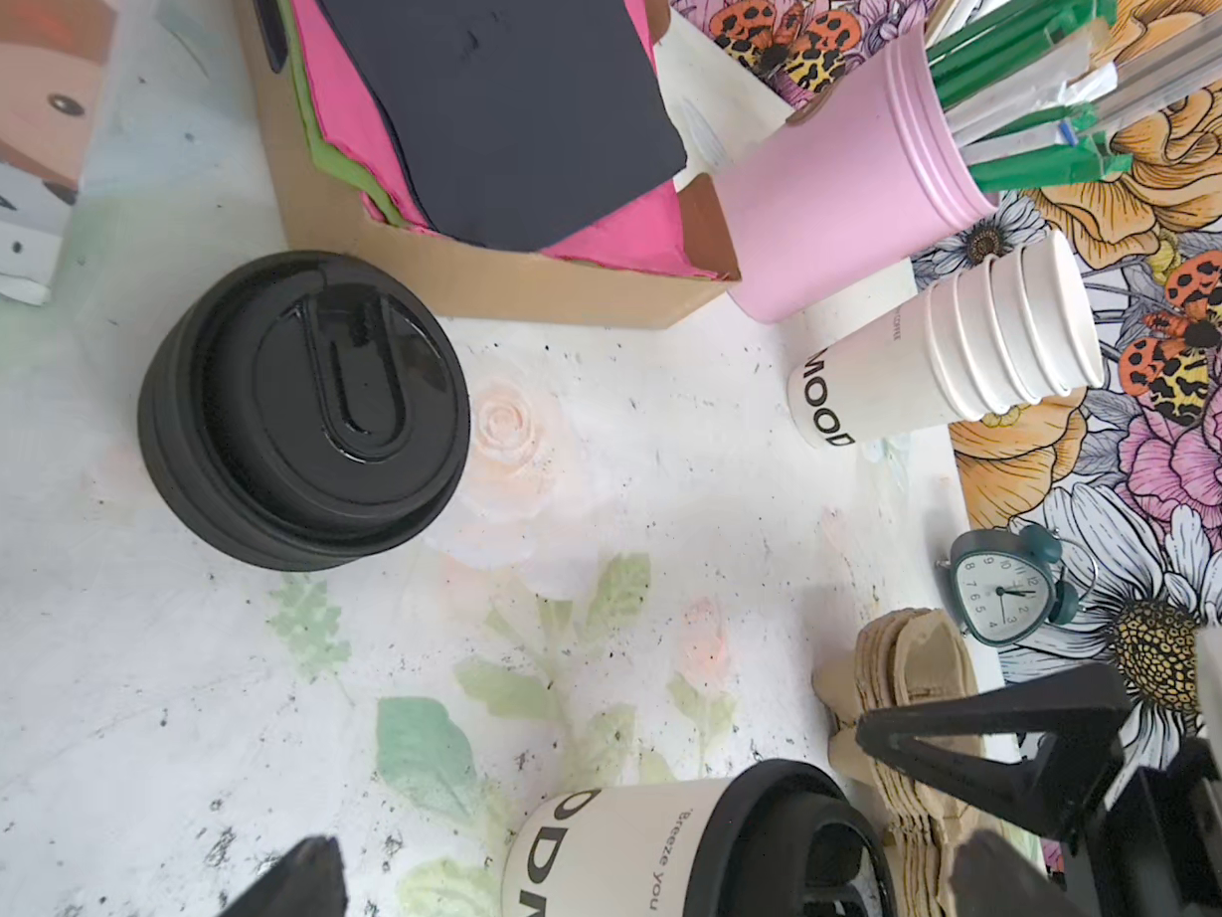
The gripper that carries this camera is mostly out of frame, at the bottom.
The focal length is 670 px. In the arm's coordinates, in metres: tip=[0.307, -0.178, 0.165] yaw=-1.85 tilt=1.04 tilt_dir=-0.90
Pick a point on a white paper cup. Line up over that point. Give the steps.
White paper cup: pixel (611, 903)
Where the gripper would land: (292, 800)
Error right in the picture ≈ 0.074 m
Error up in the picture ≈ -0.028 m
Picture right, in the arm's axes = (cos(yaw), sin(yaw)) = (cos(-1.85), sin(-1.85)) = (-0.276, -0.961)
Picture up, in the arm's axes = (-sin(yaw), cos(yaw)) = (0.961, -0.276)
Move = error right * picture right + error up * picture up = 0.074 * (-0.276, -0.961) + (-0.028) * (0.961, -0.276) = (-0.047, -0.063) m
New position = tip + move = (0.307, -0.178) + (-0.047, -0.063) = (0.260, -0.241) m
Length of the move = sqrt((-0.047)^2 + (-0.063)^2) = 0.079 m
Lined up to begin with (within 0.02 m)? 0.079 >= 0.02, so no
